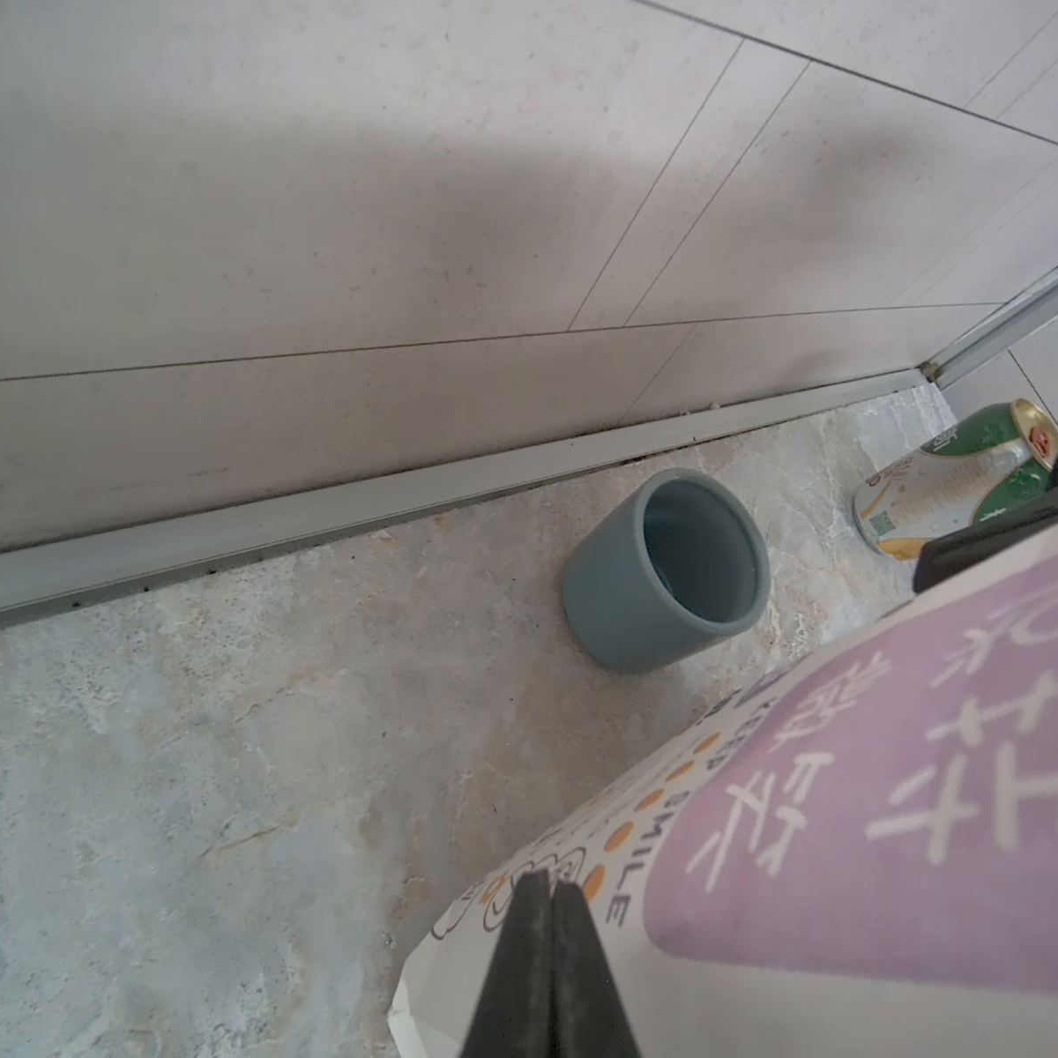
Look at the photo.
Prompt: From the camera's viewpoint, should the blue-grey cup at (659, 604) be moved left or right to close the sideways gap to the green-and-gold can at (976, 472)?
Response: right

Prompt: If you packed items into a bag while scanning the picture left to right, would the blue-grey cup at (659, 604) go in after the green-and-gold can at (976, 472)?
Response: no

